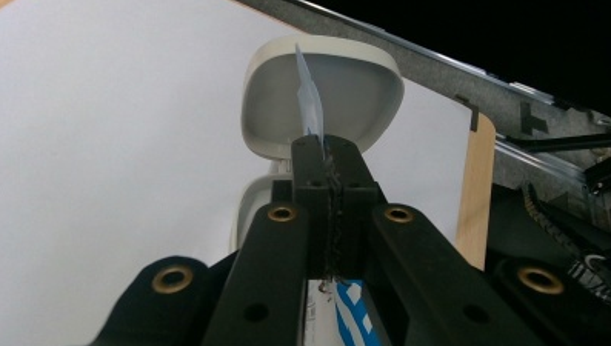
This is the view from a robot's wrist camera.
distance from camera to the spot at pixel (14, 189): 24.9 cm
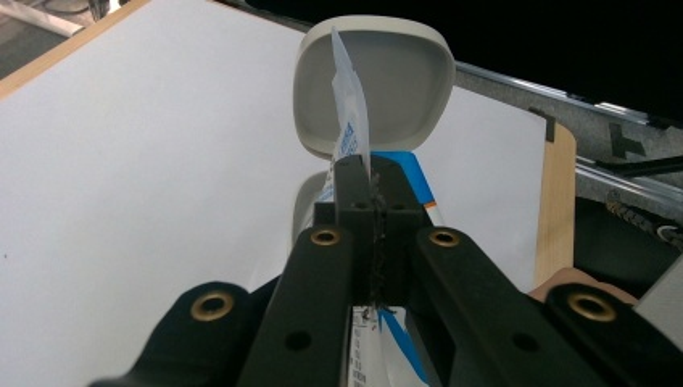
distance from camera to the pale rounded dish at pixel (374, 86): 16.8 cm
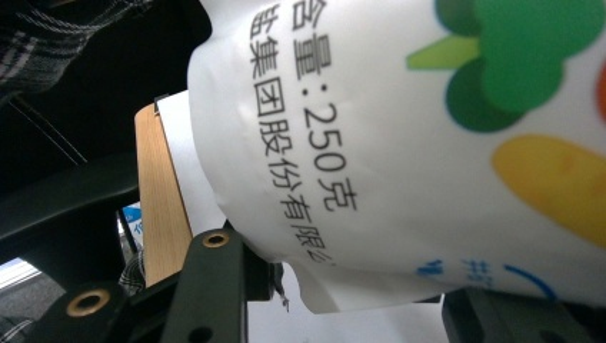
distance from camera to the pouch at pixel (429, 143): 4.7 cm
